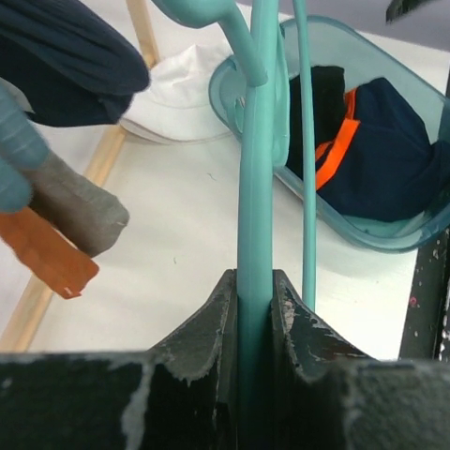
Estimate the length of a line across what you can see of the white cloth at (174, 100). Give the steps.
True span ≈ 14.1 cm
Edges: (174, 143), (176, 55)
Span in the image = sqrt((176 - 174)^2 + (143 - 55)^2) = 88 px
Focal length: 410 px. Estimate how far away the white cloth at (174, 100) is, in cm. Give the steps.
Depth = focal length * true span / span in the image = 410 * 14.1 / 88 = 65.7 cm
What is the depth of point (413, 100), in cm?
57.7
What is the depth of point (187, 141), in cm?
61.5
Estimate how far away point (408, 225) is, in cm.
55.6
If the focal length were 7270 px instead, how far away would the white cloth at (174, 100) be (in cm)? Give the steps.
Depth = focal length * true span / span in the image = 7270 * 14.1 / 88 = 1164.9 cm
